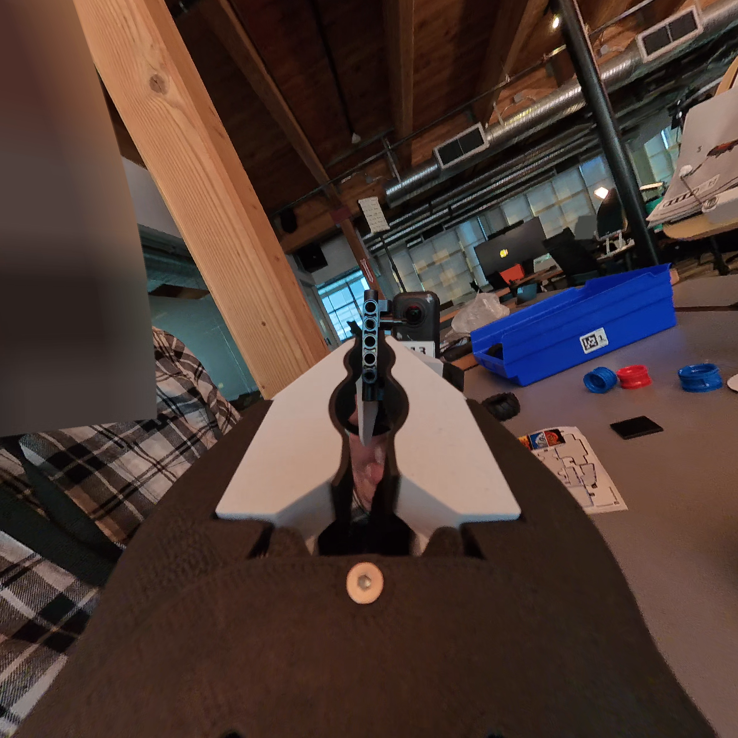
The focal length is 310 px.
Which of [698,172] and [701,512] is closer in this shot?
[701,512]

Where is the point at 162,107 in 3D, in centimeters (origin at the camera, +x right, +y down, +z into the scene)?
(-48.3, -61.3, 72.4)

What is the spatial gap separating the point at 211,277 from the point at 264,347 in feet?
0.717

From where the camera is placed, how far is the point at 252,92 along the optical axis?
2906mm

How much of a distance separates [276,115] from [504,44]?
8.899 feet

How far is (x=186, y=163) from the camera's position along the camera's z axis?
2.427ft

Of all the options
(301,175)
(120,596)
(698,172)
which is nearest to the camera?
(120,596)

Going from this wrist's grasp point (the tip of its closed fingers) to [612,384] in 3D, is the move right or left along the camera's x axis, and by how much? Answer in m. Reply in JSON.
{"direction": "right", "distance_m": 0.313}

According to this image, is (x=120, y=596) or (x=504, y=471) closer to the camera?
(x=120, y=596)

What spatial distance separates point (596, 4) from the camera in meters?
3.608

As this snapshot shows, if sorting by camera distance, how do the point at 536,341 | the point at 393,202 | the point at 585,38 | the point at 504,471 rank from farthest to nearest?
the point at 393,202 → the point at 585,38 → the point at 536,341 → the point at 504,471

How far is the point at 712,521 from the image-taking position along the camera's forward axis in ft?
0.653

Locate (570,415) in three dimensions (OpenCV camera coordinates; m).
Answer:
(0.256, 0.059, 0.392)

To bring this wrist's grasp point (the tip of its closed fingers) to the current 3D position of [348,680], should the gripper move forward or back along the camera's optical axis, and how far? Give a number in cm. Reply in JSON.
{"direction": "back", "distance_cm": 11.2}

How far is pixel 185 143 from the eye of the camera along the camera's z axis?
732 mm

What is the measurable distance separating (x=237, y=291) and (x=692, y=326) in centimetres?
89.3

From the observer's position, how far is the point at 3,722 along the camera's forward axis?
125mm

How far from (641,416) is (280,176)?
16.535ft

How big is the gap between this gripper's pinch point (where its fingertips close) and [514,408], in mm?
375

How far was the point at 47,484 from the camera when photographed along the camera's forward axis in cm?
18.5

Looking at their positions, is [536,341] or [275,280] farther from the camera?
[275,280]

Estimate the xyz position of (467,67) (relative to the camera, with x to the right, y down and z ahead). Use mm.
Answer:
(1237, -3789, 3886)

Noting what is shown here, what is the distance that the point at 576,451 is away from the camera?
1.054 feet

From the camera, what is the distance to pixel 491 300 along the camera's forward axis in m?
1.035

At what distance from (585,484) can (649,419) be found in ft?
0.376

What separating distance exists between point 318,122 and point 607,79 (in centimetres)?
382.1

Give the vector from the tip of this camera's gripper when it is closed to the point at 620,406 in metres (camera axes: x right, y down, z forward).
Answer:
(0.295, 0.059, 0.211)
